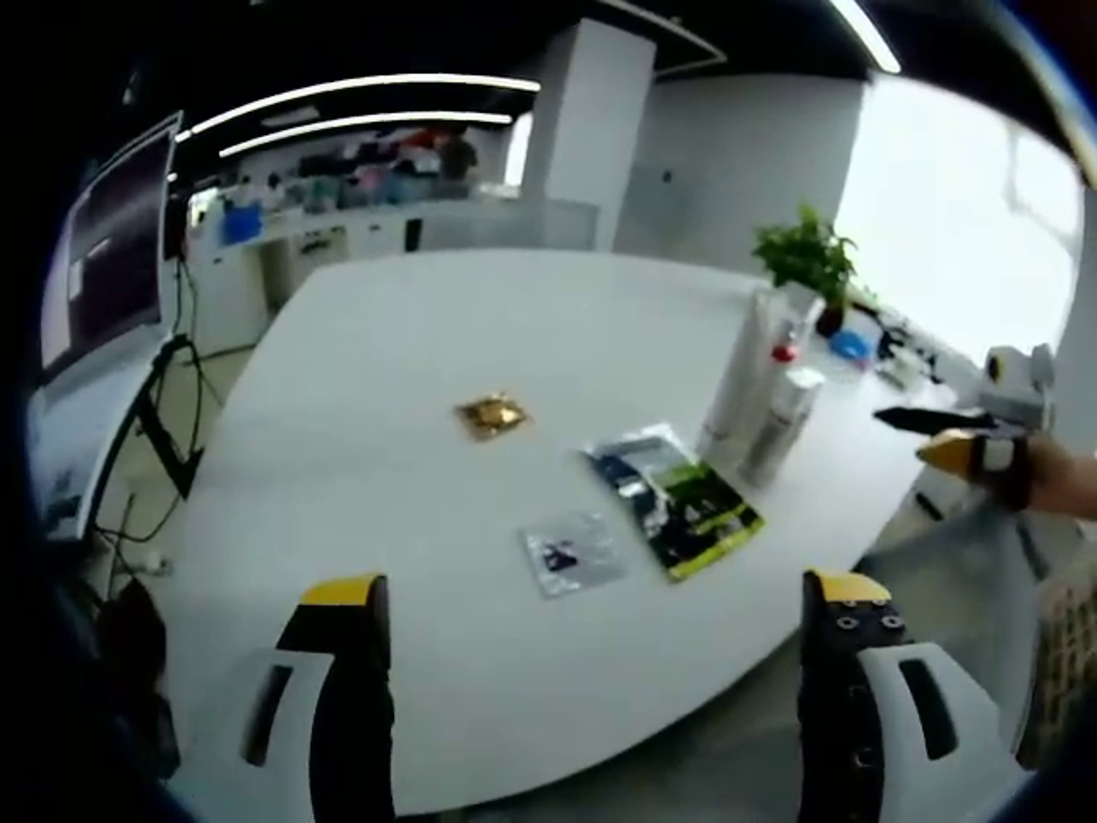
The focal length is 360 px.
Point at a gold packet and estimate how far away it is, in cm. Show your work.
Pixel: (491, 415)
Edges: (464, 426), (518, 406)
Apparent size = sqrt((518 - 464)^2 + (426 - 406)^2) = 58 px
True size: about 6.1 cm
Depth = focal length * true size / apparent size = 360 * 6.1 / 58 = 37.9 cm
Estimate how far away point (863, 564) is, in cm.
27.0
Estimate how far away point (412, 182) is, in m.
3.107
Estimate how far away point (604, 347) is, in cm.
54.1
